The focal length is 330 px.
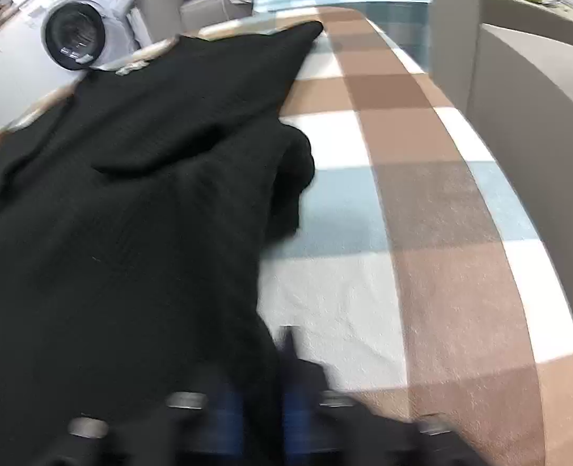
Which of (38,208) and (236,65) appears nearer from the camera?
(38,208)

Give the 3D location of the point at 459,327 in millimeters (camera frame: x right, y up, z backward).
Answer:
(81, -42, -129)

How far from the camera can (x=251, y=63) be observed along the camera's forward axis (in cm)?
29.1

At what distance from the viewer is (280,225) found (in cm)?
17.8

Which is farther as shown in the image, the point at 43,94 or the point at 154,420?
the point at 43,94

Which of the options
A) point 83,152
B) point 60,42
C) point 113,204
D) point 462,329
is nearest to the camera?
point 462,329

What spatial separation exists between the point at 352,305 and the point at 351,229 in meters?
0.044

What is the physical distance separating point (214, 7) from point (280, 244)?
5.226 feet

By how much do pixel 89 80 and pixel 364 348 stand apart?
557 mm

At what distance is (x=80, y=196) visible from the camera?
20.9cm

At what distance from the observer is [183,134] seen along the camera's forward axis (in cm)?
21.8

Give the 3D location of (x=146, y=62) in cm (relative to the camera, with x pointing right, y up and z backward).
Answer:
(-21.1, 27.5, -41.9)

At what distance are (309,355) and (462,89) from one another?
0.729 meters

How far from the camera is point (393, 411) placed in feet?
0.366

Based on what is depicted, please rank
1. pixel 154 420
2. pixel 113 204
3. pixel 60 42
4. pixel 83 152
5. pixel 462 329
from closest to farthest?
pixel 154 420
pixel 462 329
pixel 113 204
pixel 83 152
pixel 60 42

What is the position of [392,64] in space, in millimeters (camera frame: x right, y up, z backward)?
(113, 175, -288)

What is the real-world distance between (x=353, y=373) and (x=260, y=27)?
48.5cm

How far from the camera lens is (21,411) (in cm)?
11.4

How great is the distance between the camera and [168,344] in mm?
137

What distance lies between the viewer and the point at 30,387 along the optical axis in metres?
0.124

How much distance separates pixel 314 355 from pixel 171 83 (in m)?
0.324

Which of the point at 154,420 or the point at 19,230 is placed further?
the point at 19,230

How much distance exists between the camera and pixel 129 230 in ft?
0.569
